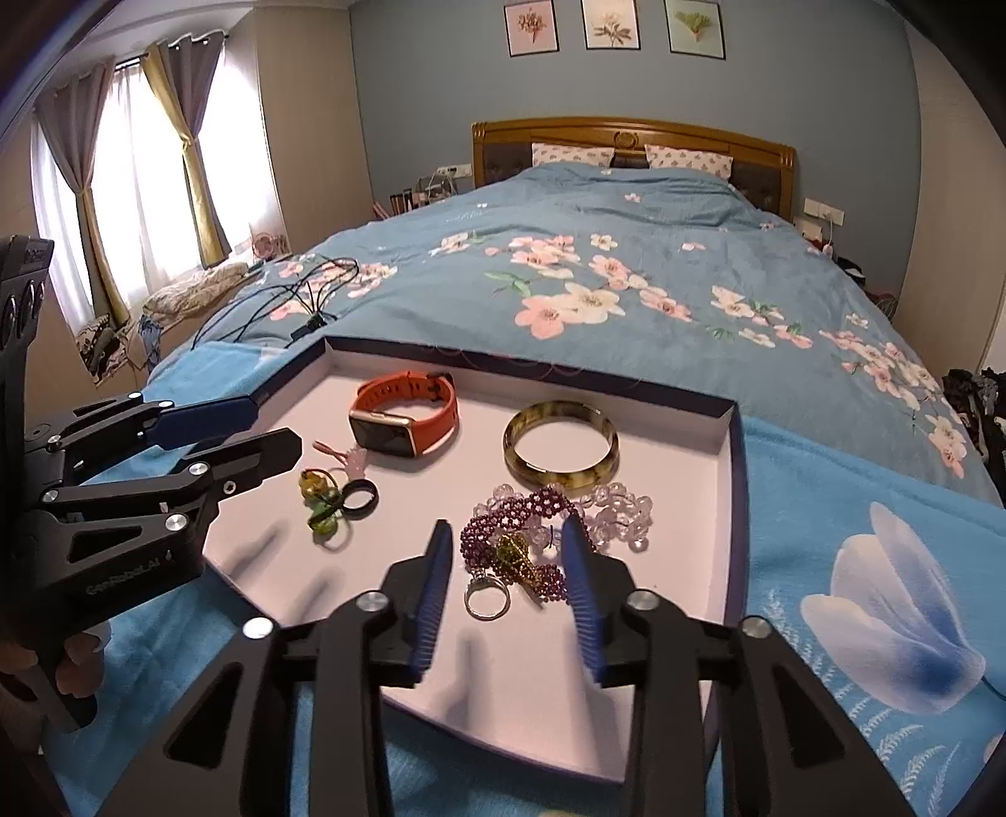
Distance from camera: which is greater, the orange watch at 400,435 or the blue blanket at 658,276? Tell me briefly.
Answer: That's the blue blanket.
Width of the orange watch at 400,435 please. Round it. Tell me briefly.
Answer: Roughly 6 cm.
